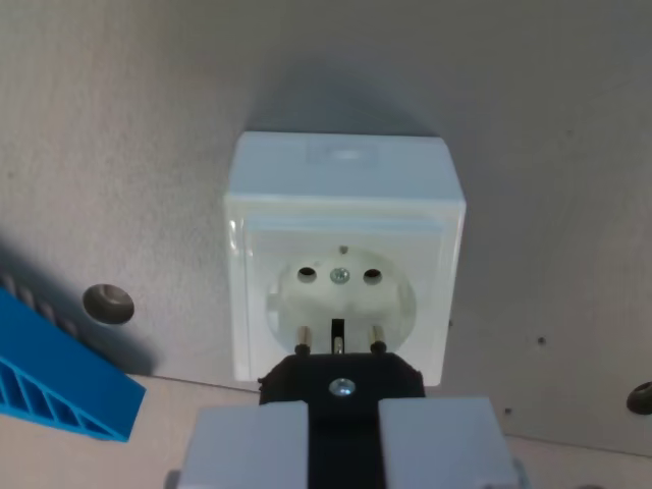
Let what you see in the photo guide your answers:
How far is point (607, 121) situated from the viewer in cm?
18.8

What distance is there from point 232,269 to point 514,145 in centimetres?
9.6

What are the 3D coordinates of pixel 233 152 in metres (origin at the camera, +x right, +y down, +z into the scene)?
(-0.029, -0.031, 0.195)

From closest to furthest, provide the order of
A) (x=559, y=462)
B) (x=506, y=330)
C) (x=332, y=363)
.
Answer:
(x=332, y=363) → (x=506, y=330) → (x=559, y=462)

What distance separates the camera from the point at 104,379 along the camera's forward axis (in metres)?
0.224

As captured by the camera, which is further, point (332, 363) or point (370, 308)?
point (370, 308)

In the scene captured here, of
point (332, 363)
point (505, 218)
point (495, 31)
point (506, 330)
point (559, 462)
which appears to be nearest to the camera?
point (332, 363)

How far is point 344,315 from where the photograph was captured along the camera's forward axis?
184 millimetres

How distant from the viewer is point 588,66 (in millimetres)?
180

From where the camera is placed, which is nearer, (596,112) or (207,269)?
(596,112)

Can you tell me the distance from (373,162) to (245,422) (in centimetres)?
8.9

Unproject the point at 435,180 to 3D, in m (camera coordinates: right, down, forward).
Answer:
(0.029, -0.018, 0.163)

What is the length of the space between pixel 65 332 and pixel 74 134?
0.079m

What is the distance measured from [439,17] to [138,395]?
0.167 metres

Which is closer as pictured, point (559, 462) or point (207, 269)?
point (207, 269)

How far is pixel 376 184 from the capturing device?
0.524 feet

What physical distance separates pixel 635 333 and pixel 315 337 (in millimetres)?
125

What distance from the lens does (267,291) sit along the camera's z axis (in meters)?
0.164

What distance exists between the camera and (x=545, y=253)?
0.211 meters

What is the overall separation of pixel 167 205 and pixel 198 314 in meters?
0.044

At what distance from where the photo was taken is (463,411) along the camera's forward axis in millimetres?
106

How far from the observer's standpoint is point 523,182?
19.8 centimetres

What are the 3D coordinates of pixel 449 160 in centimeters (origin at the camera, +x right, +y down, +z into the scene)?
(3.5, -2.5, 17.5)
